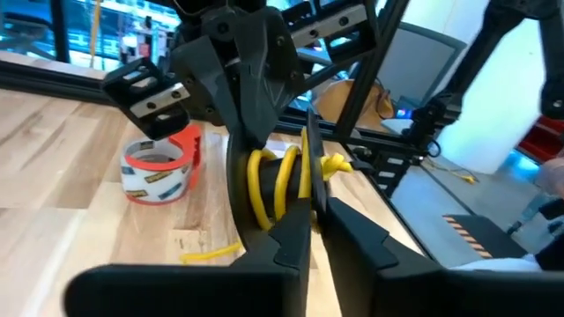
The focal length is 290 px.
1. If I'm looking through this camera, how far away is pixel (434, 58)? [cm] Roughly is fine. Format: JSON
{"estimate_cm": 128}
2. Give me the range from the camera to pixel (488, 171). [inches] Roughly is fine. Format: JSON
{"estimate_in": 123}
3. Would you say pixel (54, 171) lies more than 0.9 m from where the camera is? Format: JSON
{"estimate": false}
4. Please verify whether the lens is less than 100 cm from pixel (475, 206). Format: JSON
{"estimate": false}
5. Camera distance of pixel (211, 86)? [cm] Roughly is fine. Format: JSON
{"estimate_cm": 16}
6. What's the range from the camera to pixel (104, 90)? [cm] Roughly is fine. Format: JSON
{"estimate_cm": 18}
